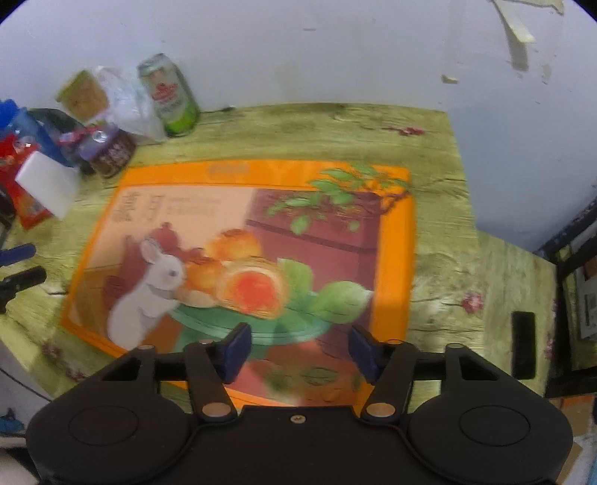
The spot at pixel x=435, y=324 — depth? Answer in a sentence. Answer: The range from the camera to the spot at pixel x=435, y=324 is 25.4 cm.
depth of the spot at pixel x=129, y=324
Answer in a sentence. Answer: The photo places the spot at pixel x=129, y=324 at a depth of 24.7 cm.
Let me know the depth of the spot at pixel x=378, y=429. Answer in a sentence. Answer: The range from the camera to the spot at pixel x=378, y=429 is 5.1 cm.
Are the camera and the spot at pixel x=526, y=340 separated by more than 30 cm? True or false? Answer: True.
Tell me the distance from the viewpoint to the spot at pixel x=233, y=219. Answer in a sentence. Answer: The distance between the lens and the spot at pixel x=233, y=219 is 27.0 cm.
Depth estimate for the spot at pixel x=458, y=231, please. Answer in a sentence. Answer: The spot at pixel x=458, y=231 appears at a camera distance of 29.2 cm.
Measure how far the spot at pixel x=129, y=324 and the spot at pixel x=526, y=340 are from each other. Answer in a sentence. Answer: The segment joining the spot at pixel x=129, y=324 and the spot at pixel x=526, y=340 has a length of 76.3 cm.
